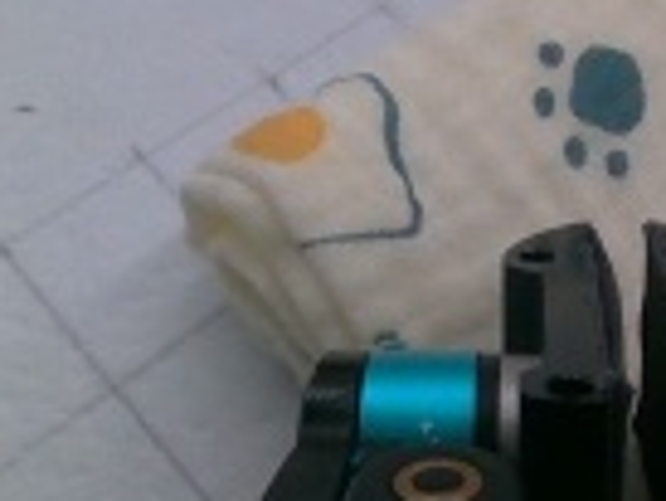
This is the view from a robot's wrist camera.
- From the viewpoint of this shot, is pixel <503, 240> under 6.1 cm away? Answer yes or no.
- No
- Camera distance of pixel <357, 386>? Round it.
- Approx. 8 cm
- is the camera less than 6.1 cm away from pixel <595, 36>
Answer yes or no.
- No
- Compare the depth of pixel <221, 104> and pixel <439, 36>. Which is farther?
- Pixel <221, 104>
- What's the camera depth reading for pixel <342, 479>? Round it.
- Approx. 8 cm
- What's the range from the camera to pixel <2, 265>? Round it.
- Approx. 13 cm
